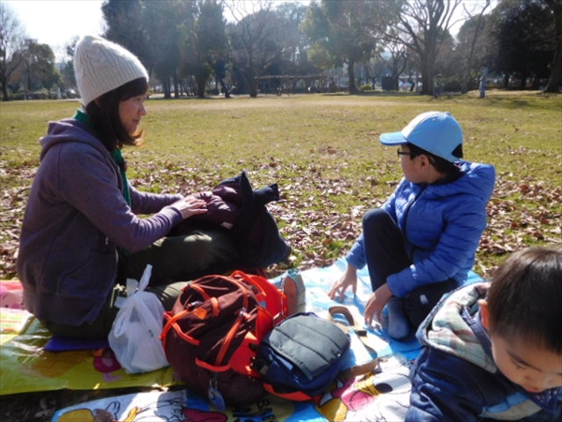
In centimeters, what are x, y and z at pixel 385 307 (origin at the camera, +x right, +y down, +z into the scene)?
(74, 68, 320)

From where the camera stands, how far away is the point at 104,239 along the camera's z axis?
2.73 m

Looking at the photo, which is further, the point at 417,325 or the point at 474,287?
the point at 417,325

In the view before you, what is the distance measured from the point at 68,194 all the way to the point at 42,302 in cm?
70

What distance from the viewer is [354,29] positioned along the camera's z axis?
130ft

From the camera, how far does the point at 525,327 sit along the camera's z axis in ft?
5.18

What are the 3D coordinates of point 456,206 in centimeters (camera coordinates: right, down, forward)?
(111, -3, 283)

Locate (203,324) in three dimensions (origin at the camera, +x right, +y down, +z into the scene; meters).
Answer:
(-0.42, 0.61, 2.44)

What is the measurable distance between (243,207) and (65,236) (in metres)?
1.37

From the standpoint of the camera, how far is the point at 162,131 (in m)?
15.9

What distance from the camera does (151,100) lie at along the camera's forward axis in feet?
135

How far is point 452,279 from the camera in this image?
2.97m

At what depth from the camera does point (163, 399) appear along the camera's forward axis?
246 centimetres

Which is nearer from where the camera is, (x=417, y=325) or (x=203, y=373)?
(x=203, y=373)

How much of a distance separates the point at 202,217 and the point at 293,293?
3.27 ft

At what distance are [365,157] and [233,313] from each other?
8.24 m

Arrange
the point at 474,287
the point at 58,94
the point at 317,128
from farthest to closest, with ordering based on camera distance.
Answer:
the point at 58,94, the point at 317,128, the point at 474,287

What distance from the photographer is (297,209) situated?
6.18m

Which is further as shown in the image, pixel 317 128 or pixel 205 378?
pixel 317 128

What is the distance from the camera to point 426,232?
3.02m

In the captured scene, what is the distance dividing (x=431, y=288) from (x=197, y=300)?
4.84 feet

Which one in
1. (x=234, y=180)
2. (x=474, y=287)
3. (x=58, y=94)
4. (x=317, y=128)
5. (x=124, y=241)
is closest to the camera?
(x=474, y=287)

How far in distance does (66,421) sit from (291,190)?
527 cm
